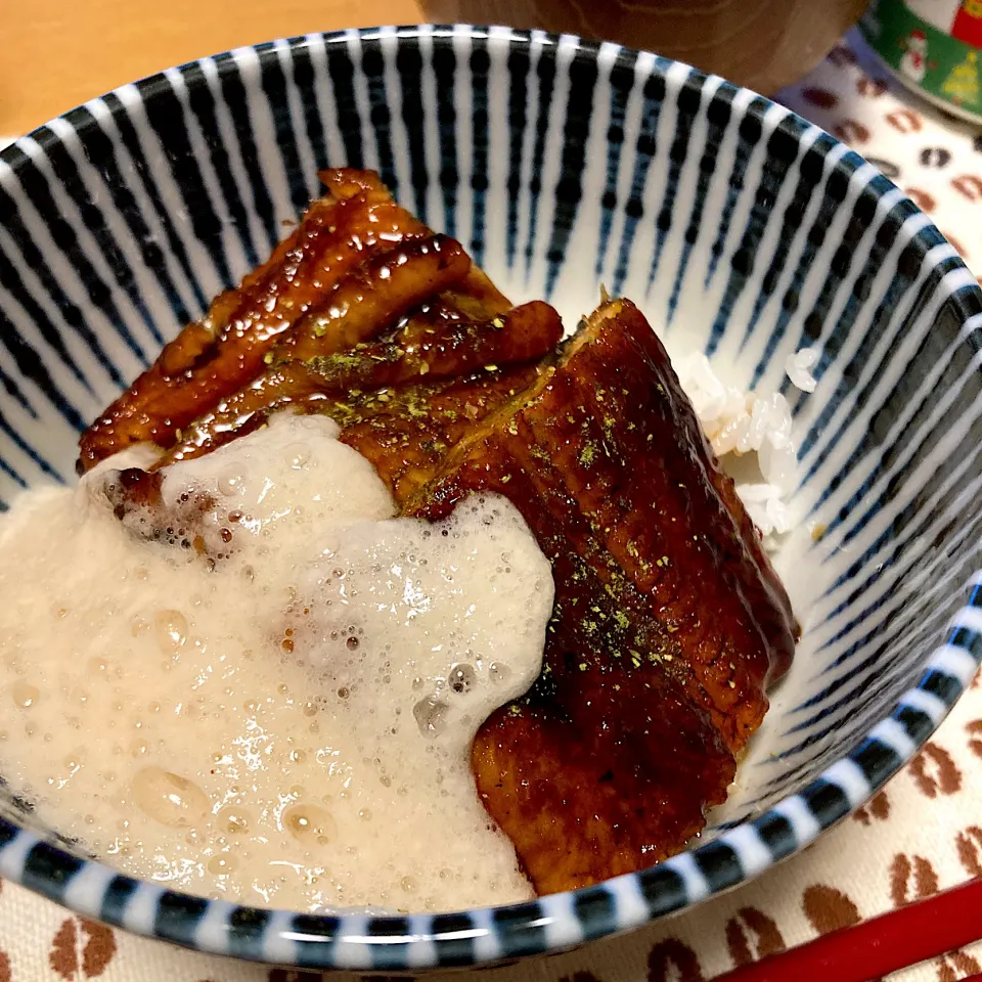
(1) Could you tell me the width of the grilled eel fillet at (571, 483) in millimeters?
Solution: 70 mm
